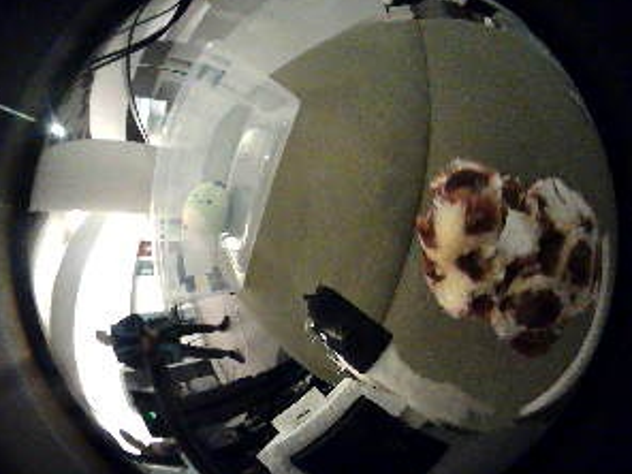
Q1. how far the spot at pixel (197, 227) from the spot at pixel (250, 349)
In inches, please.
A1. 72.9 in or so.

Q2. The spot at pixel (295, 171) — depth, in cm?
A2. The spot at pixel (295, 171) sits about 24.9 cm away.

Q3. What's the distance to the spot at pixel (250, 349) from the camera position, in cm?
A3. That's 147.4 cm.

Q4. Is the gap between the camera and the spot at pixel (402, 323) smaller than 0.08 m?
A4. no

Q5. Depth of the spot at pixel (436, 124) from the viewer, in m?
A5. It's 0.121 m away.

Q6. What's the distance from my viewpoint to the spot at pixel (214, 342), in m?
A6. Depth: 2.512 m.

